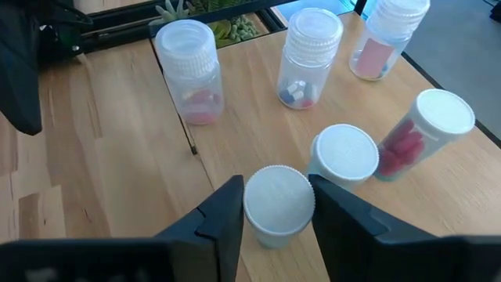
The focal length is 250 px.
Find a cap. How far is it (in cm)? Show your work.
Position in the image: (185, 42)
Edges: (181, 19), (191, 78)
Span in the image = √((191 - 181)² + (78 - 19)²) = 60 px
Actual span ≈ 3.3 cm
Distance = focal length × actual span / span in the image = 250 × 3.3 / 60 = 13.8 cm
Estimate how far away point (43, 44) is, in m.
0.371
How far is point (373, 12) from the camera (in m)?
0.174
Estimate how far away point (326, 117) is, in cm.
18.6
